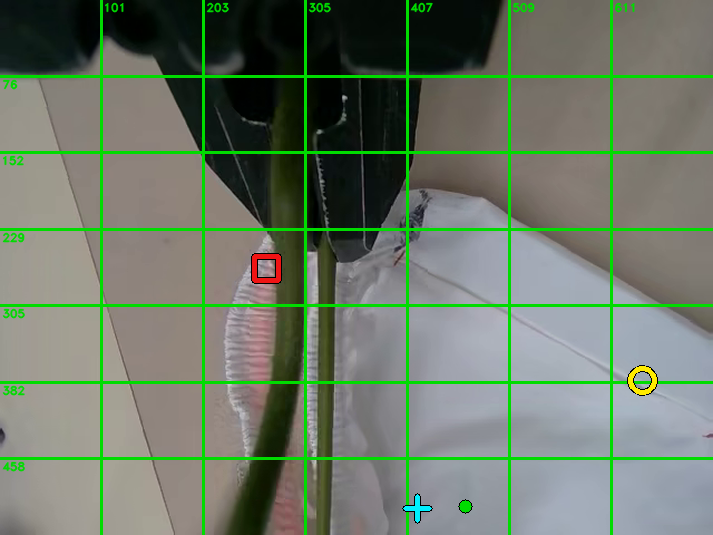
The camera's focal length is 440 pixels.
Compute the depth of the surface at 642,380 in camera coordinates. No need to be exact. 7 inches
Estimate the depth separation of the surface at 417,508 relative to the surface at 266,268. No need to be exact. 4 inches
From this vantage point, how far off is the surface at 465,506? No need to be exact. 9 inches
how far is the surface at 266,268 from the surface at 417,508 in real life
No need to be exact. 7 inches
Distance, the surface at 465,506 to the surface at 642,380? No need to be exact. 5 inches
